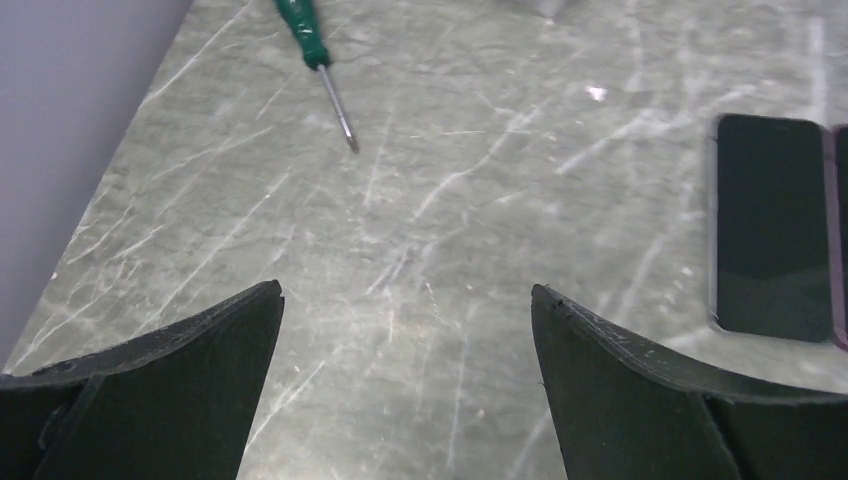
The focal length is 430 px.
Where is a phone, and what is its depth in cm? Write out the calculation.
Position in the image: (772, 265)
Opposite edges: (709, 228), (827, 228)
Size in pixels = 827 - 709 = 118 px
Actual size ~ 6.9 cm
Distance = focal length * actual size / size in pixels = 430 * 6.9 / 118 = 25.1 cm
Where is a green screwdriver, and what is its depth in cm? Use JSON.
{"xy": [319, 55], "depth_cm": 31.0}
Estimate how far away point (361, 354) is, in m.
0.267
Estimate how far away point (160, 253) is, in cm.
29.1
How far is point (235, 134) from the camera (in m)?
0.311
